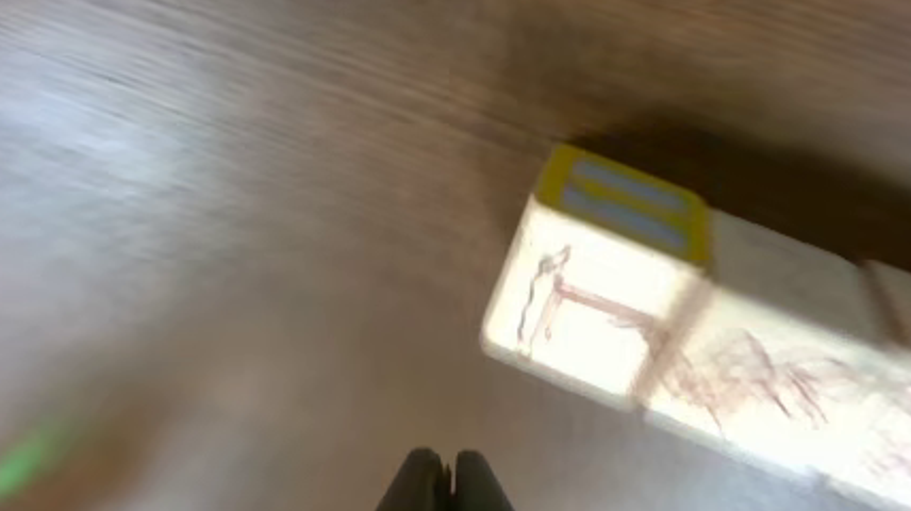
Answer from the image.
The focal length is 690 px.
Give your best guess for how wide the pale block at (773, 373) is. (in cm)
2.9
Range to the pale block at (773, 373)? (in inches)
4.2
